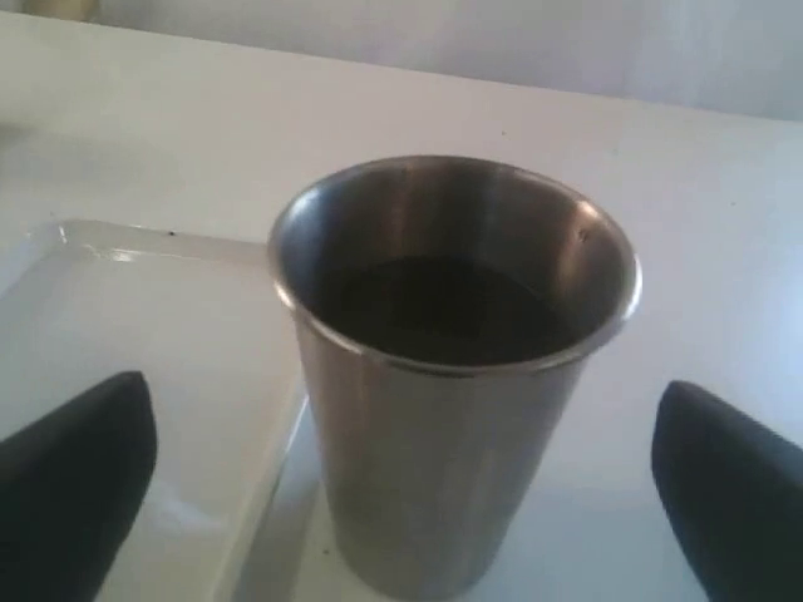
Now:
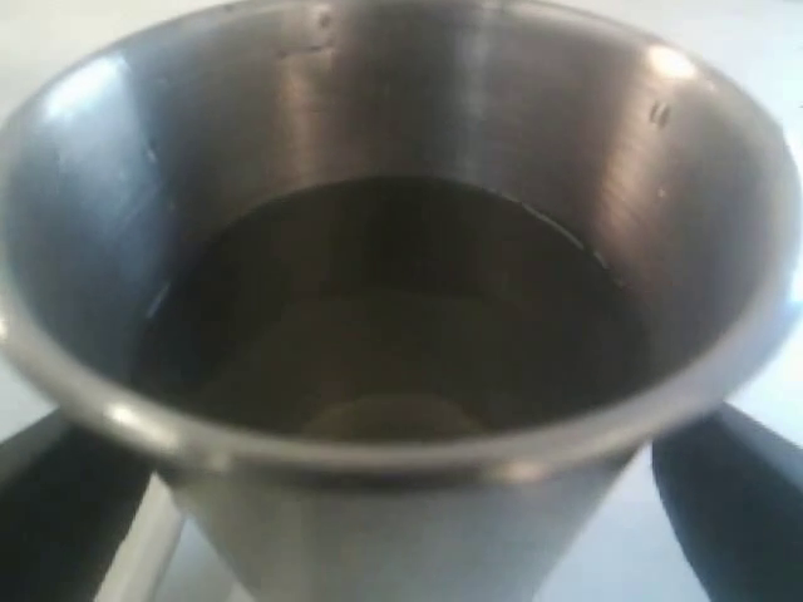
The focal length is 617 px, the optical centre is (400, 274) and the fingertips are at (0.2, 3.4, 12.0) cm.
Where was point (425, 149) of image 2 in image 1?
[464, 245]
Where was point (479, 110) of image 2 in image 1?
[491, 225]
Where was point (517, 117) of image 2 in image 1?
[511, 229]
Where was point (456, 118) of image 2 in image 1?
[478, 227]
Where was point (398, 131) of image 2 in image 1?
[449, 234]
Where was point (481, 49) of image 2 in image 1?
[495, 193]
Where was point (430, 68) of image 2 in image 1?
[468, 201]
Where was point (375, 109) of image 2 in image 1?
[437, 221]
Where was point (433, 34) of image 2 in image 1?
[471, 184]
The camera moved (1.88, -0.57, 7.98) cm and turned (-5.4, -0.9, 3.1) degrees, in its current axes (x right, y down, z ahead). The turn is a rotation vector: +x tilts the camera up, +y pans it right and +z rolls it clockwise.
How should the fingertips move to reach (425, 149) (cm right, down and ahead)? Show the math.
Same point in image 1: (464, 245)
Lens distortion: small
With the camera's turn undone = (464, 245) rotated by (5.4, 0.9, -3.1) degrees = (471, 182)
Shift in x = 471 - 425 = 46 px
Pixels from centre = 471 - 400 = 71 px
Depth = (focal length * move right - pixels from centre * move ahead) / shift = (617 * 1.88 - 71 * 7.98) / 46 = (1159.96 - 566.58) / 46 = 593.38 / 46 = 12.9 cm
Right of the camera = (x - centre x) * depth / focal length = (425 - 400) * 12.9 / 617 = 0.5 cm
Down from the camera = (y - centre y) * depth / focal length = (149 - 274) * 12.9 / 617 = -2.6 cm
Offset = (right, down, depth) - fingertips = (0.5, -2.6, 12.9) - (0.2, 3.4, 12.0) = (0.3, -6.0, 0.9) cm
Is that point where the fingertips would close? no
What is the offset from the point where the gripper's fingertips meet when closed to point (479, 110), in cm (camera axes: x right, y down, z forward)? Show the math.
Same point in image 1: (491, 225)
Lens distortion: small
With the camera's turn undone = (491, 225) rotated by (5.4, 0.9, -3.1) degrees = (498, 160)
Shift in y = 160 - 110 = 50 px
Pixels from centre = 160 - 274 = -114 px
Depth = (focal length * move down - pixels from centre * move ahead) / shift = (617 * (-0.57) - (-114) * 7.98) / 50 = (-351.69 - (-909.72)) / 50 = 558.03 / 50 = 11.2 cm
Right of the camera = (x - centre x) * depth / focal length = (479 - 400) * 11.2 / 617 = 1.4 cm
Down from the camera = (y - centre y) * depth / focal length = (110 - 274) * 11.2 / 617 = -3.0 cm
Offset = (right, down, depth) - fingertips = (1.4, -3.0, 11.2) - (0.2, 3.4, 12.0) = (1.2, -6.4, -0.8) cm
Is that point where the fingertips would close? no
